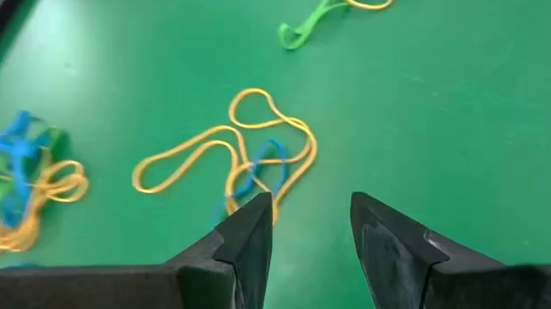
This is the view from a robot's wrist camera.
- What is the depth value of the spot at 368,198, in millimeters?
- 99 millimeters.
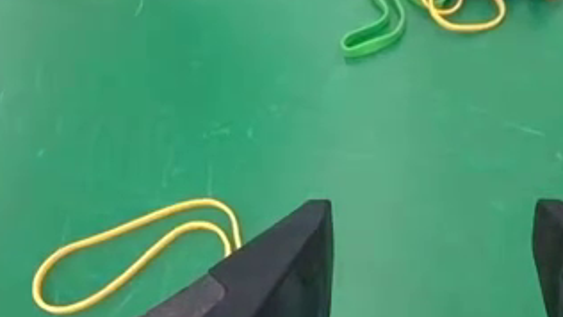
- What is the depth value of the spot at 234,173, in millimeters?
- 271 millimeters.
